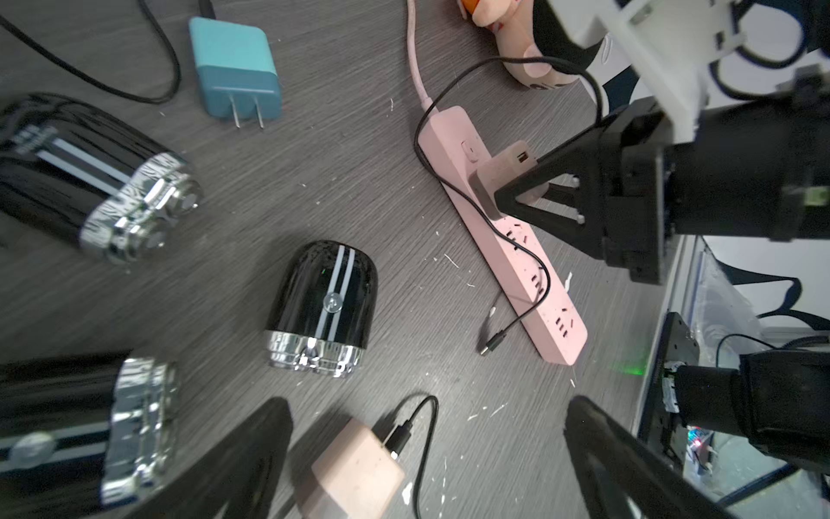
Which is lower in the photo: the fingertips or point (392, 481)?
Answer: point (392, 481)
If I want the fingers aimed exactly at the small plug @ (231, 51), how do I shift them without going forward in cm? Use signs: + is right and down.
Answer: -11.1, -10.8
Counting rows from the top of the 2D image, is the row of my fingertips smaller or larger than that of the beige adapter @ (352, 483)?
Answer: smaller
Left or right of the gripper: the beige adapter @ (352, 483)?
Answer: left
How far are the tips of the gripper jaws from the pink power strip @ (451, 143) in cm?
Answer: 20.0
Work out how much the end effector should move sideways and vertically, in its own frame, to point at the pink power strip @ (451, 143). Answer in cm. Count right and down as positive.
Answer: 2.4, -5.3
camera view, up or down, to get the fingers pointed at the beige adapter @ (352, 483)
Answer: down
